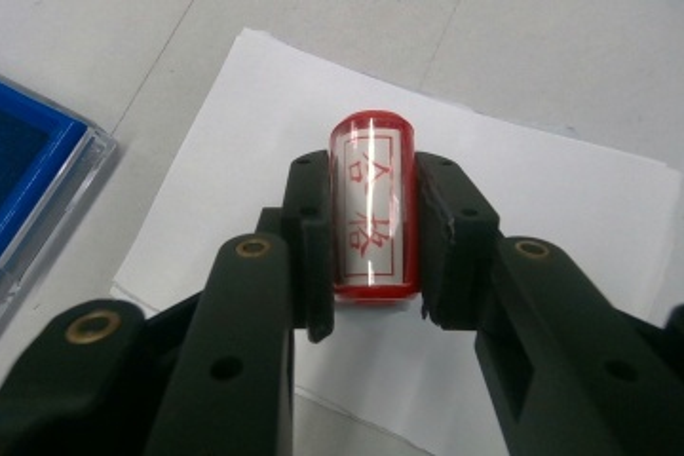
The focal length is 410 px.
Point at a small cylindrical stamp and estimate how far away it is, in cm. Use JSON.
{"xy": [373, 135], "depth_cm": 10.3}
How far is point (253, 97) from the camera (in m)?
0.14
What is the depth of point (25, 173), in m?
0.12
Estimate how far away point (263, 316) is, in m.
0.06
